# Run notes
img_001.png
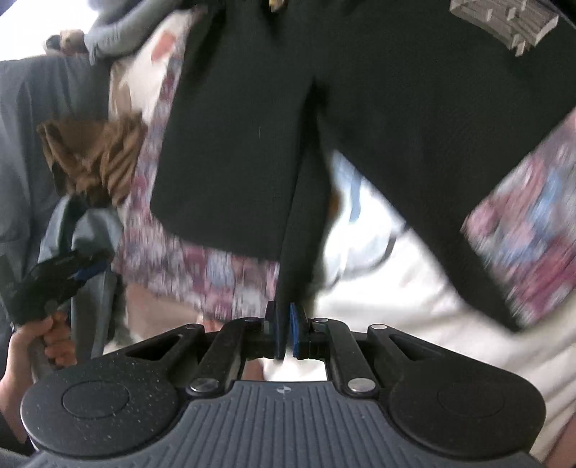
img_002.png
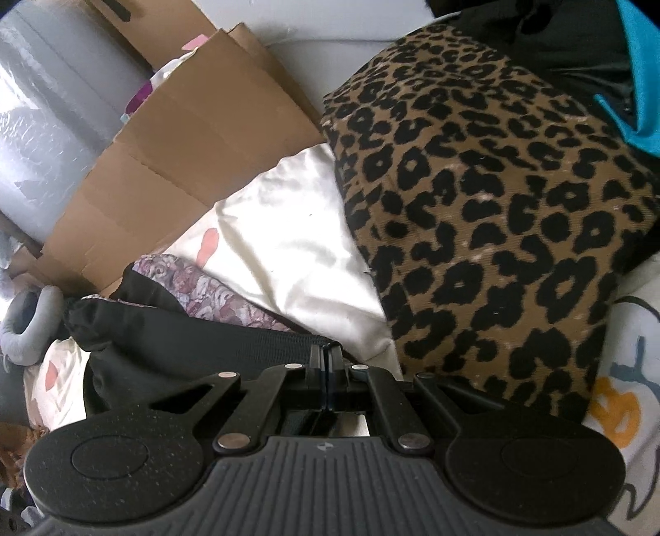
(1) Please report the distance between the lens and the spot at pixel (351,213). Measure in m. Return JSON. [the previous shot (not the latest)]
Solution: {"estimate_m": 0.175}
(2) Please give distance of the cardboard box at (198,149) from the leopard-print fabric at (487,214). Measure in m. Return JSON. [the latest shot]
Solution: {"estimate_m": 0.376}
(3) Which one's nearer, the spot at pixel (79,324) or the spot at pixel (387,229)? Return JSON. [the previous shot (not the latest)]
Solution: {"estimate": "spot at pixel (387,229)"}
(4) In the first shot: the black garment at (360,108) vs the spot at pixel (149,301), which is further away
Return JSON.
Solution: {"estimate": "spot at pixel (149,301)"}
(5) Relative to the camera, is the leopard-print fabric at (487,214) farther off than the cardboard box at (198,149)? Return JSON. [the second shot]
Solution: {"estimate": false}
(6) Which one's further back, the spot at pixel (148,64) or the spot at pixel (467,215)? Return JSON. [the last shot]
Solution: {"estimate": "spot at pixel (148,64)"}
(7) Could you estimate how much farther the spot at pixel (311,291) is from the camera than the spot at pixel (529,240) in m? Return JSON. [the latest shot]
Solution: {"estimate_m": 0.121}
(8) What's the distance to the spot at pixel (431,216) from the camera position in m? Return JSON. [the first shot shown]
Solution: {"estimate_m": 0.142}
